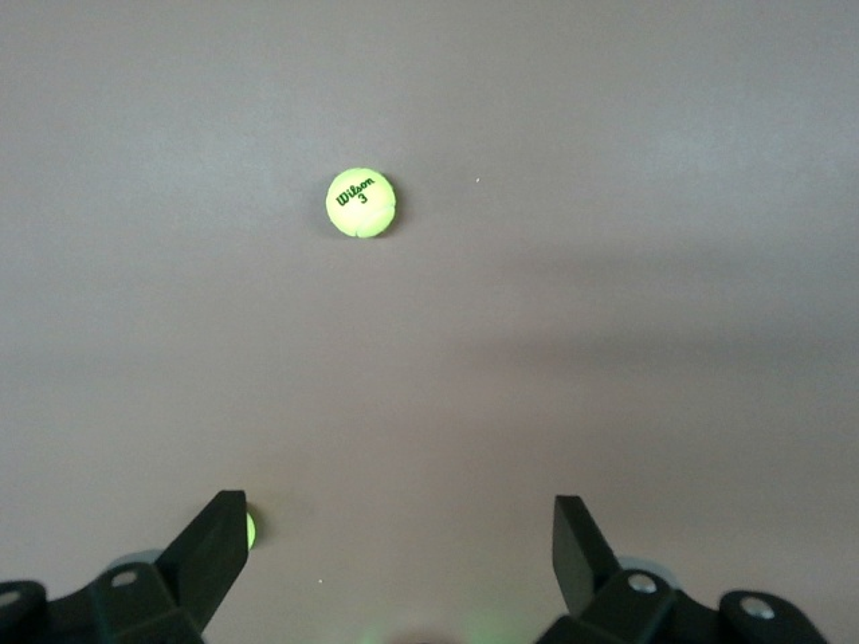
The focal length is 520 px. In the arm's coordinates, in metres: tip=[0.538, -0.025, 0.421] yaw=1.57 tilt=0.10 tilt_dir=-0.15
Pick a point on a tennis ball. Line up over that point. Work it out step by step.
Tennis ball: at (359, 201)
Spot straight below the gripper: (430, 312)
Error right in the picture: about -0.063 m
Error up in the picture: about 0.119 m
Picture right, in the arm's axes = (cos(yaw), sin(yaw)) = (cos(1.57), sin(1.57)) = (0.001, 1.000)
Picture up, in the arm's axes = (-sin(yaw), cos(yaw)) = (-1.000, 0.001)
Move = error right * picture right + error up * picture up = -0.063 * (0.001, 1.000) + 0.119 * (-1.000, 0.001) = (-0.119, -0.063) m
Target = tip + move = (0.538, -0.025) + (-0.119, -0.063) = (0.419, -0.088) m
Distance to move = sqrt((-0.119)^2 + (-0.063)^2) = 0.135 m
Already lined up (within 0.02 m)? 0.135 >= 0.02, so no
